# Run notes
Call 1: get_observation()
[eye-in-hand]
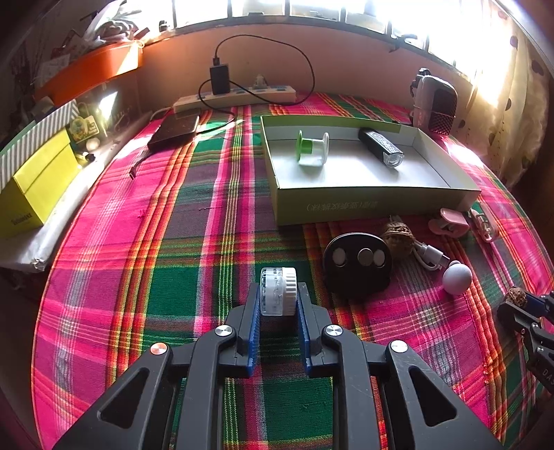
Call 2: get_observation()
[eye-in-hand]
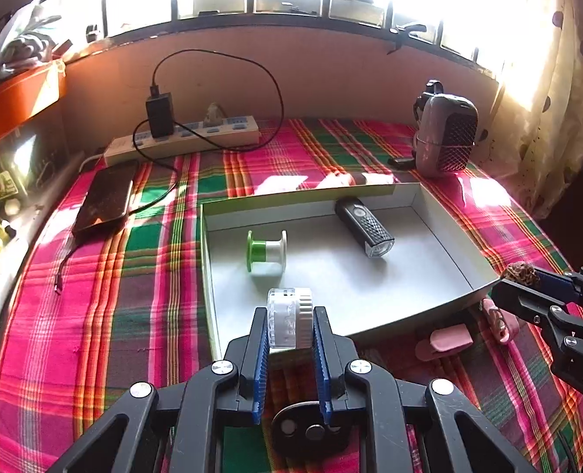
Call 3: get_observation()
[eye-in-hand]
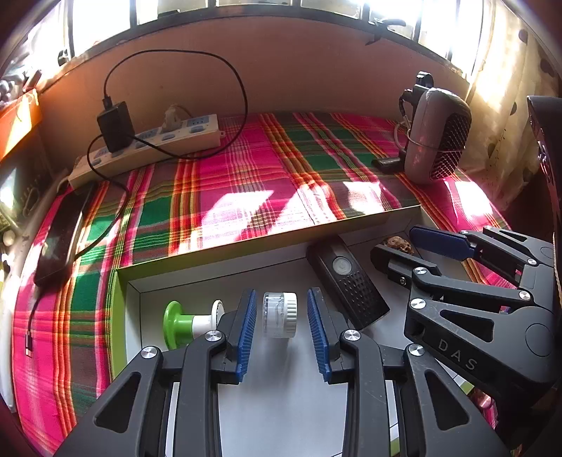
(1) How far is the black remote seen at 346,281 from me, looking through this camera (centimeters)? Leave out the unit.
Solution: 12.8
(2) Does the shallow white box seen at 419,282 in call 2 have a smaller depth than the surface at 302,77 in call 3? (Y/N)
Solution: Y
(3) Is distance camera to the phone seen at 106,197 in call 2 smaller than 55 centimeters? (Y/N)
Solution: Y
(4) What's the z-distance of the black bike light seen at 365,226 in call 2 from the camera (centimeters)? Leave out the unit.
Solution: 23.9
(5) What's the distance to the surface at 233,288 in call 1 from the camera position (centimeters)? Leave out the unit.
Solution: 13.1
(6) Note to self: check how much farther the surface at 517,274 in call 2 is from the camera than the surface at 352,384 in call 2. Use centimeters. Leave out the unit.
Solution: 6.2
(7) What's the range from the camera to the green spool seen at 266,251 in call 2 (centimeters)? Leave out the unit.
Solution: 20.7
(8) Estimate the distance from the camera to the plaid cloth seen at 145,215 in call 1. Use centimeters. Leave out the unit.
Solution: 17.3
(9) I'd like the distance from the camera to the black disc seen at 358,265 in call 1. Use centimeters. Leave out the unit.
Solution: 12.2
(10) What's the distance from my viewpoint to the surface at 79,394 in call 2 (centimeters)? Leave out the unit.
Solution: 12.6
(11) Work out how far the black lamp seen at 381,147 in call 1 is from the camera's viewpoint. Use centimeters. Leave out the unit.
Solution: 21.5
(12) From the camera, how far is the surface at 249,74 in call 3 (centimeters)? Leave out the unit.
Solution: 29.2
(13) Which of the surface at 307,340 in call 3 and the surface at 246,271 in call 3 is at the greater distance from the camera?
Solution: surface at 246,271 in call 3
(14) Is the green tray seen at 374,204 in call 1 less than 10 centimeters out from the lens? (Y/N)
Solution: N
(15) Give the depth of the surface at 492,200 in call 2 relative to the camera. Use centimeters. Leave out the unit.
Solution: 35.8
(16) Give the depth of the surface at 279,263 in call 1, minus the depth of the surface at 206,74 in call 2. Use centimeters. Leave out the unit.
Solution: -26.9
